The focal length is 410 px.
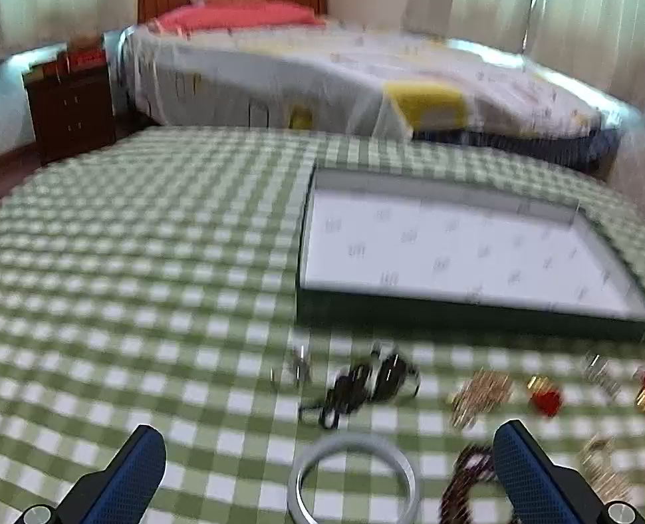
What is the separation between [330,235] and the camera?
37.5 cm

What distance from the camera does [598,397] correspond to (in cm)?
24.1

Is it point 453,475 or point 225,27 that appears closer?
point 453,475

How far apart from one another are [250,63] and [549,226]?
83.2 centimetres

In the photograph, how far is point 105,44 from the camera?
5.986ft

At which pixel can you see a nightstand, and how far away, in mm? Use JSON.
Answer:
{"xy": [72, 104], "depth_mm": 1684}

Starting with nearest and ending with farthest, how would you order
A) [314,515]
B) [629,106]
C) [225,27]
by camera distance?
1. [314,515]
2. [629,106]
3. [225,27]

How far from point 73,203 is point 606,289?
23.63 inches

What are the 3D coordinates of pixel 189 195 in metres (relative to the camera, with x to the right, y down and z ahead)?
(-0.144, -0.075, 0.428)

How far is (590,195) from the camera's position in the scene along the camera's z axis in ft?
1.97

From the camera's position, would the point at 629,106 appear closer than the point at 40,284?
No

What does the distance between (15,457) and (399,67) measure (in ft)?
3.26

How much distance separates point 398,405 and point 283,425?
0.232 ft

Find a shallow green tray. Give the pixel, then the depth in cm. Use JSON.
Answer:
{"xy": [471, 320], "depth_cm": 27.3}

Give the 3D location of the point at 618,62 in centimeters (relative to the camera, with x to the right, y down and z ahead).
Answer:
(120.3, -88.5, 121.2)

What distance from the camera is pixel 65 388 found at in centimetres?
21.9

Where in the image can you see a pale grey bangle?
(355, 493)

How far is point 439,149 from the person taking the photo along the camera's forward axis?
65.1 centimetres

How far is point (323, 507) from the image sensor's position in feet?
0.58

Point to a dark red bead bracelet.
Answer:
[478, 519]

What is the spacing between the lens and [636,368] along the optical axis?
0.874 feet
